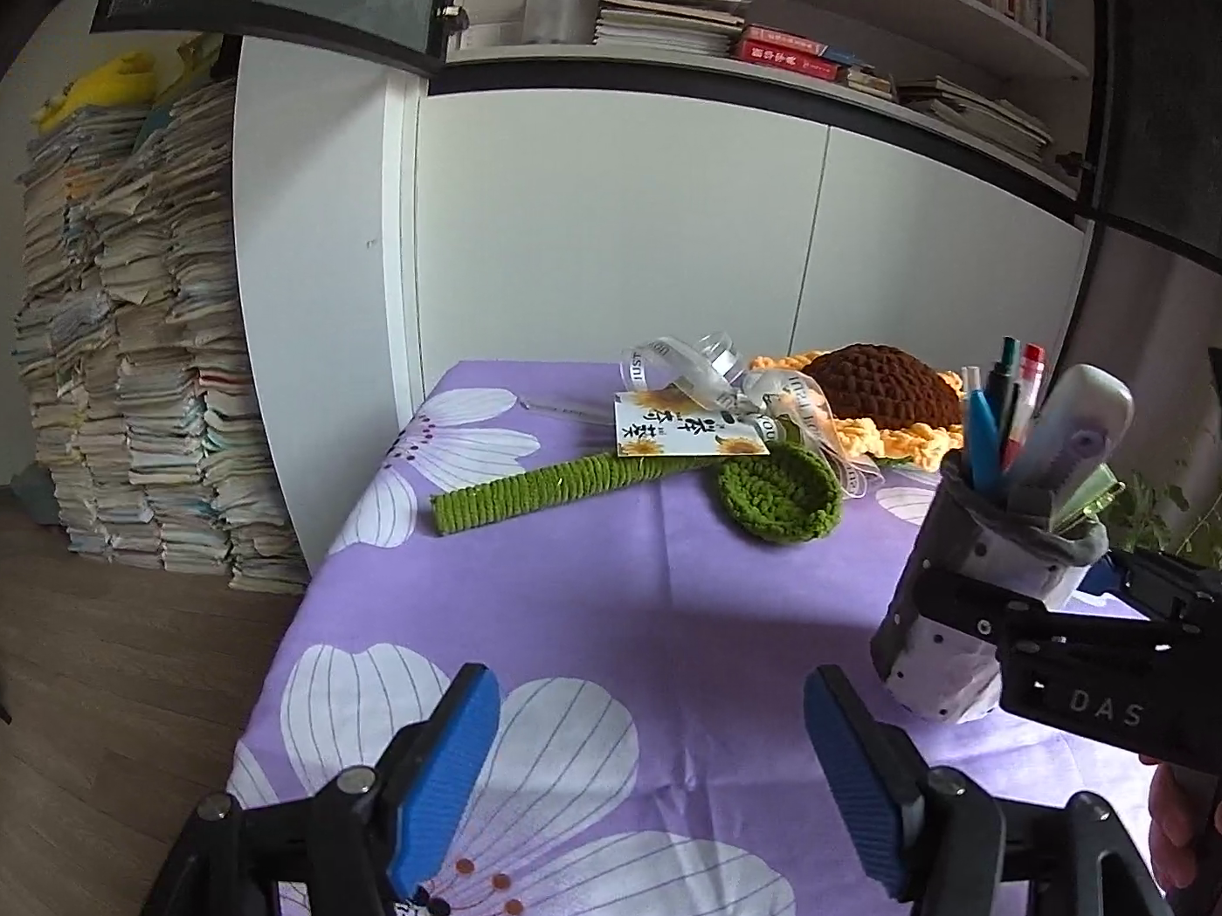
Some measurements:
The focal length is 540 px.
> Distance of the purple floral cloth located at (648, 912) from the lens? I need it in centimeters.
About 14.2 centimeters.
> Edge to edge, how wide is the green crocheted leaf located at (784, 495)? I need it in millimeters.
My estimate is 67 millimeters.
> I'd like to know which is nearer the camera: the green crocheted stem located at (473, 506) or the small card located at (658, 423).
It's the green crocheted stem.
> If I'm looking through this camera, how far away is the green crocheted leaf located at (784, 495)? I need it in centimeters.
Depth: 31.8 centimeters.
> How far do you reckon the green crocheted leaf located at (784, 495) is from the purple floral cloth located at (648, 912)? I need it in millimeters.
roughly 242 millimeters
